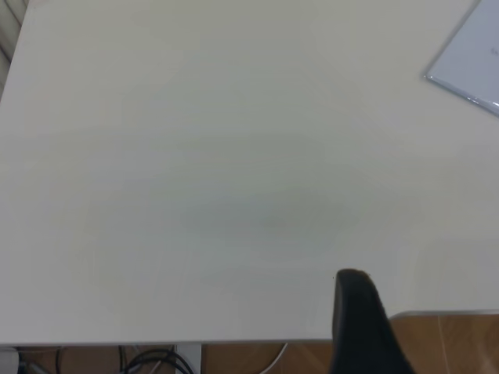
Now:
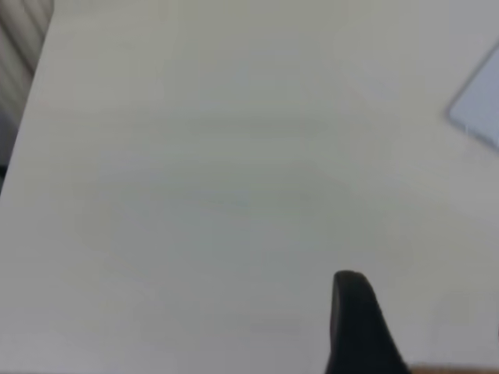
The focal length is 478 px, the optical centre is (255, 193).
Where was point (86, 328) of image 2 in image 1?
[69, 291]
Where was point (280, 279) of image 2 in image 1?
[265, 233]
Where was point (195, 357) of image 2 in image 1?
[182, 313]
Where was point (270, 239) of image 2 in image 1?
[253, 195]
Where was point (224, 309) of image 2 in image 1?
[210, 265]
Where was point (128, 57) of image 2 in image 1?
[103, 29]
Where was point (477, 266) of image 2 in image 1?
[461, 209]
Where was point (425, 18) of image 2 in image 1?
out of view
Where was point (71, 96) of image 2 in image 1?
[46, 69]
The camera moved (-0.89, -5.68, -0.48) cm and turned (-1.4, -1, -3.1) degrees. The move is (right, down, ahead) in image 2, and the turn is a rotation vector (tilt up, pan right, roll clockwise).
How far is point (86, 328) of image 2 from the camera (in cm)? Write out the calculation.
In image 1: (69, 291)
Lens distortion: small
Without the rotation = (69, 291) rotated by (1.4, 1, 3.1) degrees = (75, 268)
Disparity in y = 268 - 328 = -60 px
Pixels from centre = 268 - 193 = 75 px
Depth = (focal length * move down - pixels from centre * move ahead) / disparity = (478 * (-5.68) - 75 * (-0.48)) / (-60) = (-2715.04 - (-36)) / (-60) = -2679.04 / (-60) = 44.7 cm
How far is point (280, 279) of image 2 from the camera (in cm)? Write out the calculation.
In image 1: (265, 233)
Lens distortion: small
Without the rotation = (265, 233) rotated by (1.4, 1, 3.1) degrees = (271, 222)
Disparity in y = 222 - 279 = -57 px
Pixels from centre = 222 - 193 = 29 px
Depth = (focal length * move down - pixels from centre * move ahead) / disparity = (478 * (-5.68) - 29 * (-0.48)) / (-57) = (-2715.04 - (-13.92)) / (-57) = -2701.12 / (-57) = 47.4 cm
